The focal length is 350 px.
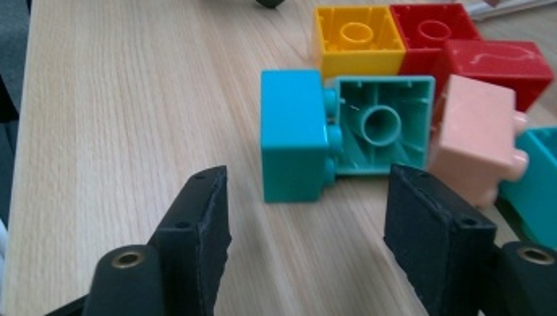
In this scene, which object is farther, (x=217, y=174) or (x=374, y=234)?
(x=374, y=234)

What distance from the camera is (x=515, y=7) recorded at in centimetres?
18.4

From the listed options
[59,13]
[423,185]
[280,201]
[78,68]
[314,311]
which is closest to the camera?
[423,185]

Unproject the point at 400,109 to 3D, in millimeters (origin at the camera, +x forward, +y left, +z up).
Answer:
(121, -42, 17)

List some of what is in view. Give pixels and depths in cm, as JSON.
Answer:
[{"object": "teal brick", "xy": [295, 135], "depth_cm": 10.0}, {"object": "salmon brick", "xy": [476, 138], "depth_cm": 9.7}, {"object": "green brick", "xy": [381, 122], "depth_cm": 12.1}]

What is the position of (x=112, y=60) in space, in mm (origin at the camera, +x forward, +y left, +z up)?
(165, 78, 45)

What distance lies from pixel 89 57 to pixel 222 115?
7.6 cm

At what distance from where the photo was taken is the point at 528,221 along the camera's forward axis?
0.351 feet

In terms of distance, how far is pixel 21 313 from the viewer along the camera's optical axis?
0.327 feet

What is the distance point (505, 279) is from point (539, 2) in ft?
0.629

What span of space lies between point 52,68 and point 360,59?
0.138m

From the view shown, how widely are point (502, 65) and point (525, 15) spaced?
0.325 feet

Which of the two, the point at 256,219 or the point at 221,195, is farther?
the point at 256,219

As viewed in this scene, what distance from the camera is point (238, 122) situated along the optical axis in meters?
0.142

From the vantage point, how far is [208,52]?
168mm

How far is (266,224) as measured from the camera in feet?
0.382

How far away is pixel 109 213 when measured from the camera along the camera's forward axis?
0.119 meters

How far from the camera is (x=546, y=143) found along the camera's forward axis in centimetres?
10.7
